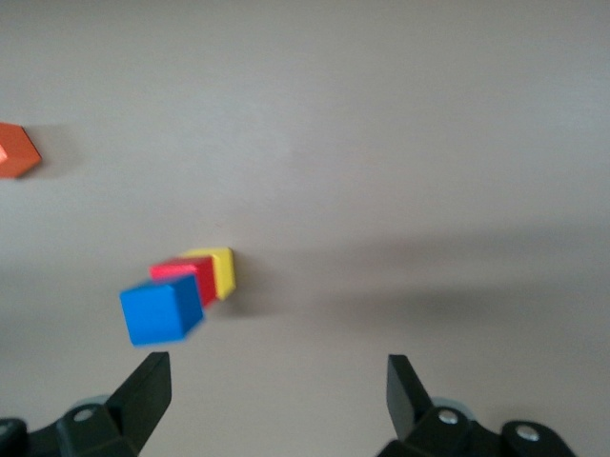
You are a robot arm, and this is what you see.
[request] What side-to-side motion aligns the claw with the blue block at (162, 309), in cm? Round it.
[reply] Best guess: 11 centimeters to the left.
[request] What planar nudge makes the fingers point straight at the yellow block at (221, 256), in cm? Round it.
[reply] That's 8 centimeters to the left and 0 centimeters up.
[request] The red block at (200, 267): lateral and vertical shift needed to align the TCP, in cm? Round it.
[reply] 9 centimeters to the left and 0 centimeters up in the tool frame.
[request] What's the approach-axis offset to the blue block at (162, 309) from the fingertips, in cm? Round it.
[reply] 14 centimeters.
[request] How much further along its pointing direction must the tool tip go to reach the level of the yellow block at (221, 256), in cm? Round it.
[reply] Around 26 centimeters to go.
